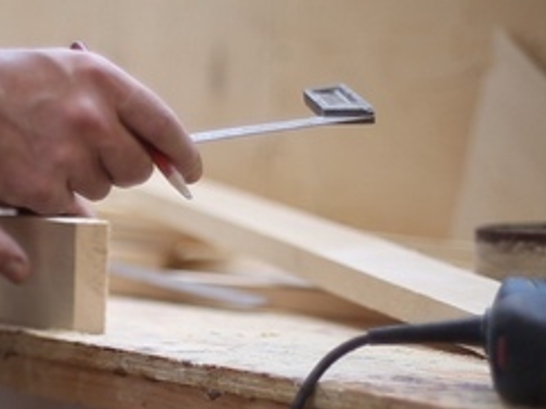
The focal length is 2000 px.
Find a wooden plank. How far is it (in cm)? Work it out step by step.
Pixel: (317, 252)
Edge pixels: (120, 189), (484, 306)
Size in the image = sqrt((484 - 120)^2 + (306 - 189)^2) = 382 px
True size ≈ 27.0 cm
Distance from the camera = focal length * true size / size in the image = 2000 * 27.0 / 382 = 141.4 cm
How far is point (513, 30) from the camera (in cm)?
156.0
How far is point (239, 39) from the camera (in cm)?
174.6
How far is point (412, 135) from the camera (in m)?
1.631
